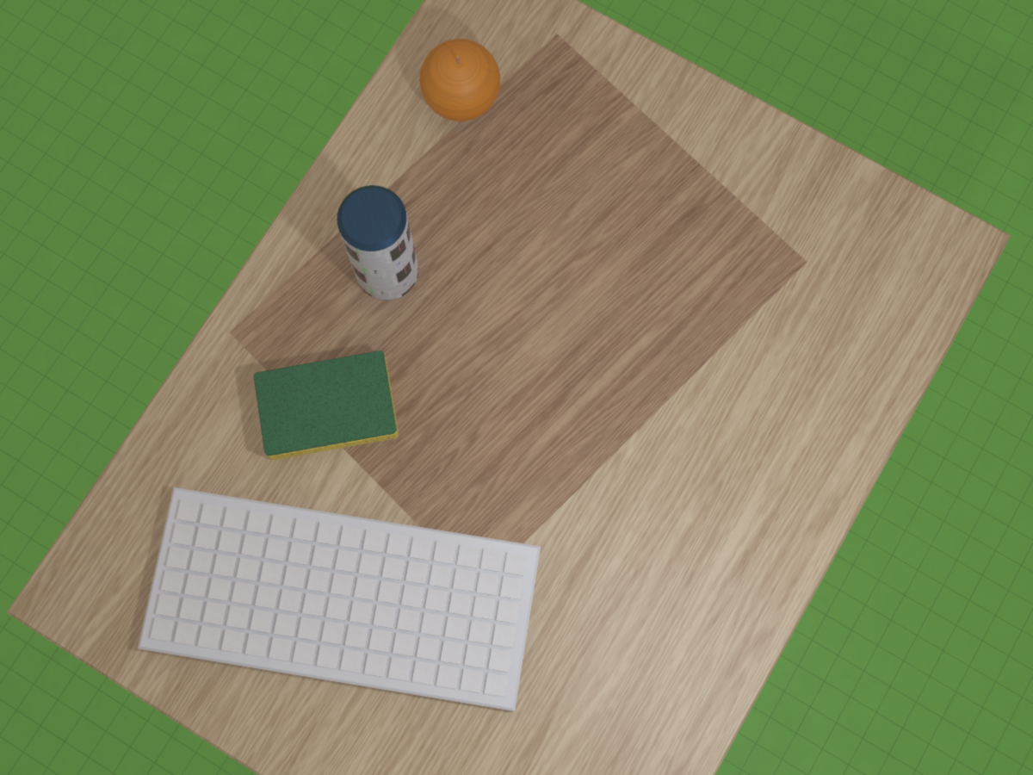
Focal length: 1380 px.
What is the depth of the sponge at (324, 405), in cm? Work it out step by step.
Physical size ≈ 10.8 cm
Endpoints: (259, 417), (391, 393)
Size in pixels = √((391 - 259)² + (417 - 393)²) = 134 px
Distance = focal length × physical size / size in pixels = 1380 × 10.8 / 134 = 111.2 cm
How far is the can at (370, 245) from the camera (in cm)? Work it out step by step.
Physical size ≈ 5.0 cm
Endpoints: (348, 253), (410, 232)
Size in pixels = √((410 - 348)² + (253 - 232)²) = 65 px
Distance = focal length × physical size / size in pixels = 1380 × 5.0 / 65 = 106.2 cm
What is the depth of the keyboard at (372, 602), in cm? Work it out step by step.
Physical size ≈ 30.0 cm
Endpoints: (156, 567), (527, 628)
Size in pixels = √((527 - 156)² + (628 - 567)²) = 376 px
Distance = focal length × physical size / size in pixels = 1380 × 30.0 / 376 = 110.1 cm
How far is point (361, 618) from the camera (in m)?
1.08
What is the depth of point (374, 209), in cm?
103.9
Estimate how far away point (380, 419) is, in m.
1.11
